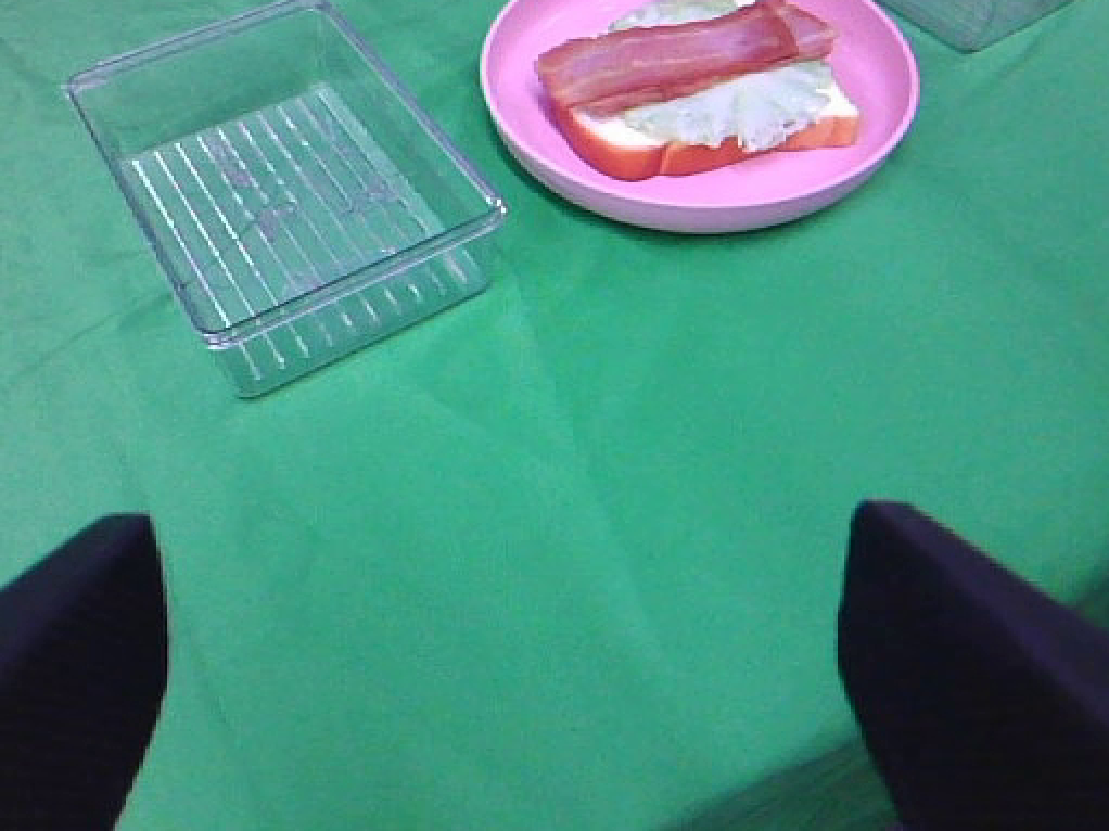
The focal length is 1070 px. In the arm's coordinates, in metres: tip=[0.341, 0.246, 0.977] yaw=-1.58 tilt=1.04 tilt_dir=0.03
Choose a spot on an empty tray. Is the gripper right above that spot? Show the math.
Empty tray: pixel (278, 198)
Where the gripper would land: below the image
Error right in the image ≈ -0.114 m
Error up in the image ≈ 0.309 m
Image right, in the arm's axes = (cos(yaw), sin(yaw)) = (cos(-1.58), sin(-1.58)) = (-0.009, -1.000)
Image up, in the arm's axes = (-sin(yaw), cos(yaw)) = (1.000, -0.009)
Move = error right * image right + error up * image up = -0.114 * (-0.009, -1.000) + 0.309 * (1.000, -0.009) = (0.310, 0.111) m
New position = tip + move = (0.341, 0.246) + (0.310, 0.111) = (0.651, 0.357) m
Distance to move = sqrt(0.310^2 + 0.111^2) = 0.329 m
Lined up (within 0.02 m)? 0.329 >= 0.02, so no
